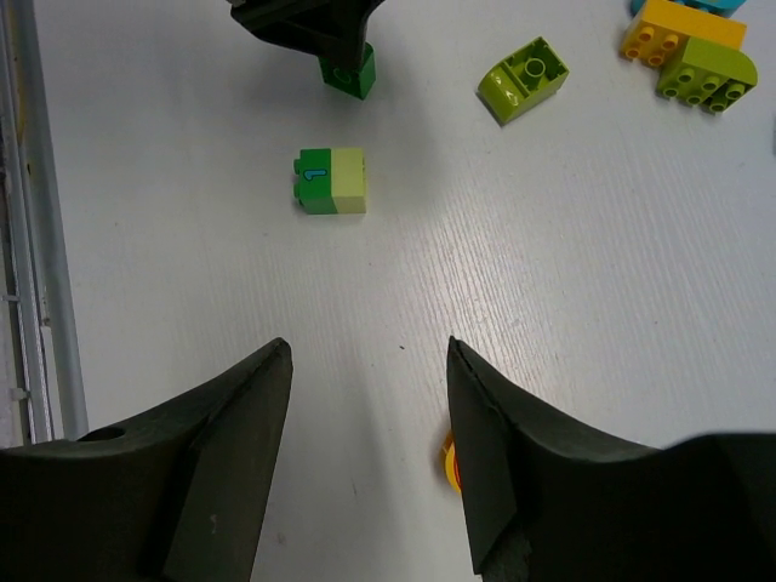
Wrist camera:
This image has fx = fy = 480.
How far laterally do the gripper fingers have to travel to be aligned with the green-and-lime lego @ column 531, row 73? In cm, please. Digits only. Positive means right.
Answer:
10.1
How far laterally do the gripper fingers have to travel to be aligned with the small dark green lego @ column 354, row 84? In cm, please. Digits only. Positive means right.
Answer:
-1.8
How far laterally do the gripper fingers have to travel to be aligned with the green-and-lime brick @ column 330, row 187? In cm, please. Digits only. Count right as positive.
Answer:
-3.0
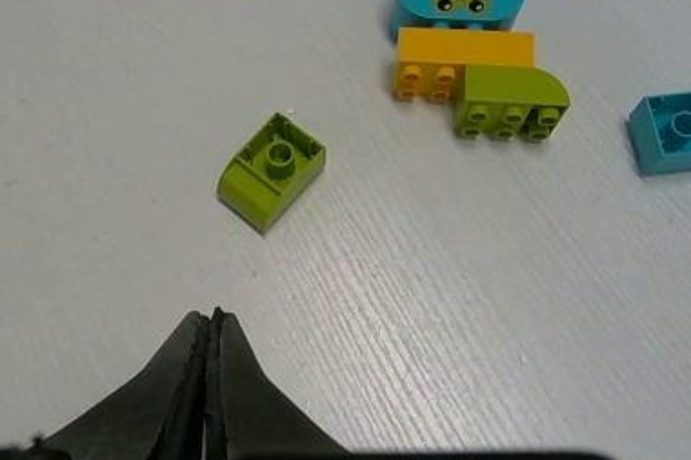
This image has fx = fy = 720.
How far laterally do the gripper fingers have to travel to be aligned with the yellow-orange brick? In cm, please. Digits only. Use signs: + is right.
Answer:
9.8
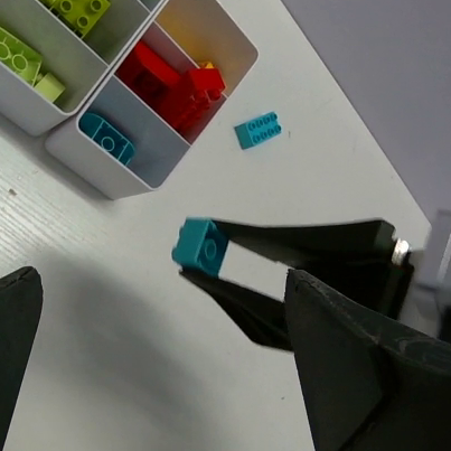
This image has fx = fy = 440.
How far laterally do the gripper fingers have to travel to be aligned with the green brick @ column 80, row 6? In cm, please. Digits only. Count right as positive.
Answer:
-7.1
